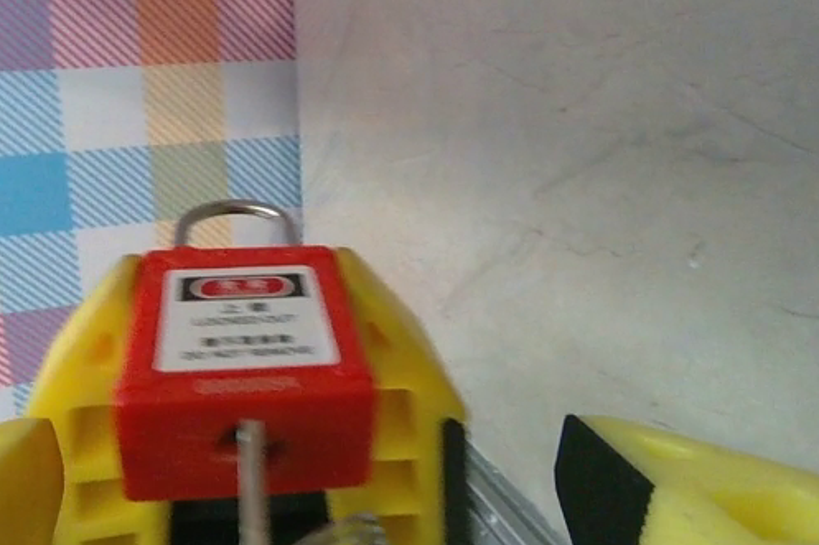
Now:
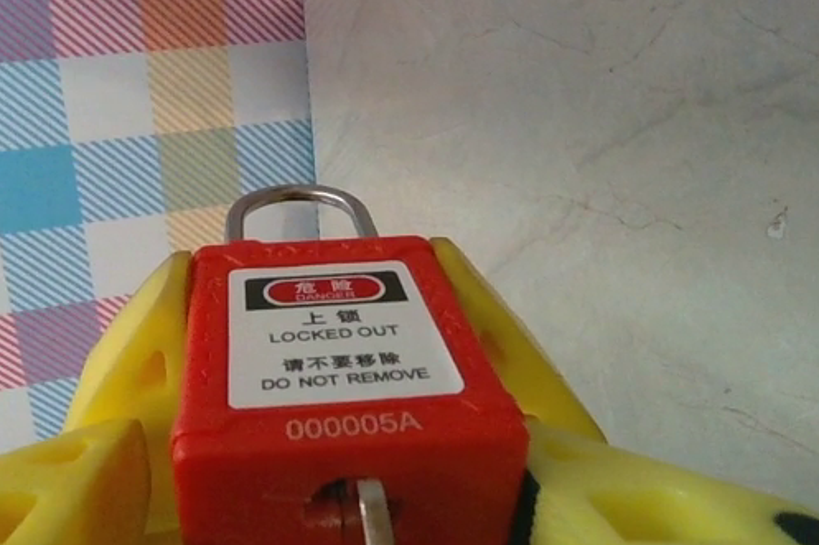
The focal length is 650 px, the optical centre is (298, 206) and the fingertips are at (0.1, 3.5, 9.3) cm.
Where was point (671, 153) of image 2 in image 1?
[611, 188]
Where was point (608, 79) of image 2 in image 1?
[561, 118]
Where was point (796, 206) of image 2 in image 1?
[710, 240]
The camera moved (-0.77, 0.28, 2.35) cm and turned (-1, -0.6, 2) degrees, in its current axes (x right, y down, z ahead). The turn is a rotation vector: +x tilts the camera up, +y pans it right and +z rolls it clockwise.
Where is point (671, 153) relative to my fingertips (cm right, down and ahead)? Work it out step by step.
Match in image 1: (611, 188)
Lens distortion: small
Without the rotation = (611, 188) rotated by (1, 0.6, -2) degrees = (619, 165)
Disparity in x = 619 - 671 = -52 px
Pixels from centre = 619 - 298 = 321 px
Depth = (focal length * move right - pixels from centre * move ahead) / disparity = (650 * (-0.77) - 321 * 2.35) / (-52) = (-500.5 - 754.35) / (-52) = -1254.85 / (-52) = 24.1 cm
Right of the camera = (x - centre x) * depth / focal length = (671 - 298) * 24.1 / 650 = 13.8 cm
Down from the camera = (y - centre y) * depth / focal length = (153 - 206) * 24.1 / 650 = -2.0 cm
Offset = (right, down, depth) - fingertips = (13.8, -2.0, 24.1) - (0.1, 3.5, 9.3) = (13.7, -5.5, 14.8) cm
Between the fingers? no
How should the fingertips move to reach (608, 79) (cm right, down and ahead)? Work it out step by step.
Match in image 1: (561, 118)
Lens distortion: small
Without the rotation = (561, 118) rotated by (1, 0.6, -2) degrees = (566, 97)
Disparity in x = 566 - 608 = -42 px
Pixels from centre = 566 - 298 = 268 px
Depth = (focal length * move right - pixels from centre * move ahead) / disparity = (650 * (-0.77) - 268 * 2.35) / (-42) = (-500.5 - 629.8) / (-42) = -1130.3 / (-42) = 26.9 cm
Right of the camera ~ 13.0 cm
Down from the camera ~ -5.3 cm
Offset = (right, down, depth) - fingertips = (13.0, -5.3, 26.9) - (0.1, 3.5, 9.3) = (12.9, -8.8, 17.6) cm
Between the fingers? no
